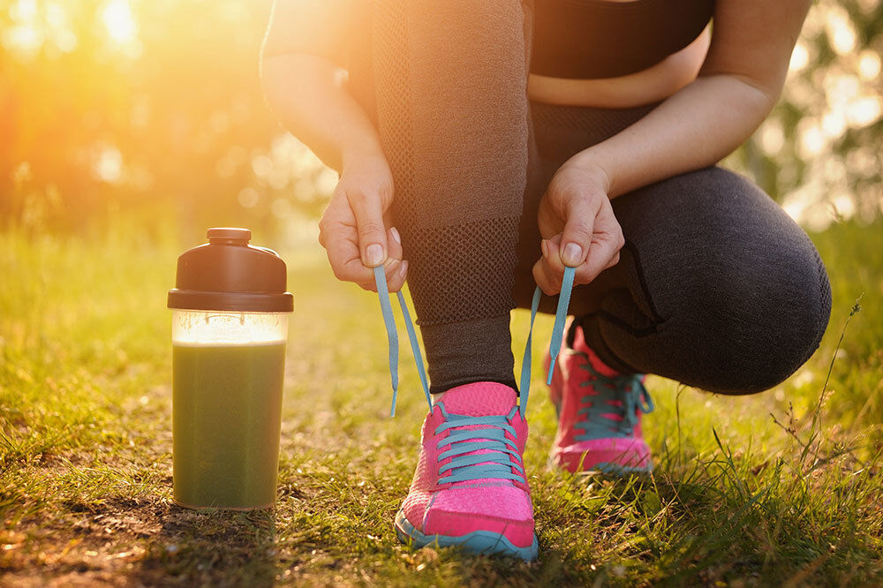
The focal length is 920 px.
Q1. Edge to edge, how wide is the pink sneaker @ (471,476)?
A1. approx. 8.4 cm

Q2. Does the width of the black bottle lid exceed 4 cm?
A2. yes

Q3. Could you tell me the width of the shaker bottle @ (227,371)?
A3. approx. 8.3 cm

